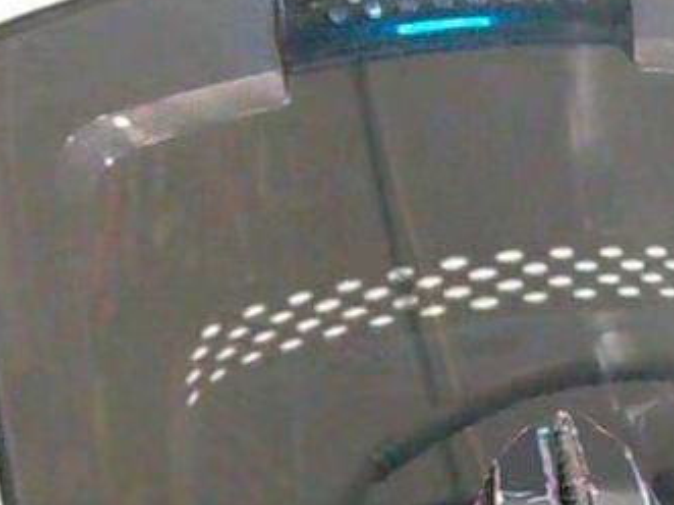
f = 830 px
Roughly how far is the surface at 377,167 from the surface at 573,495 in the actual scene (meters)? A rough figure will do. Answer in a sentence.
The surface at 573,495 lies at a distance from the surface at 377,167 of about 0.29 m.
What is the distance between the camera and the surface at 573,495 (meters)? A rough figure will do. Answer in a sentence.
The surface at 573,495 appears at a camera distance of 0.08 m.
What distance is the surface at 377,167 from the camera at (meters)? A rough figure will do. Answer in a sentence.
The surface at 377,167 has a depth from the camera of 0.37 m.
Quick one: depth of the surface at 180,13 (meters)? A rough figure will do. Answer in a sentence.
The camera sees the surface at 180,13 at a depth of 0.37 m.
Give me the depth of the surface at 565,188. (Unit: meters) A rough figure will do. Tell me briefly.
The scene depth at the surface at 565,188 is 0.37 m.
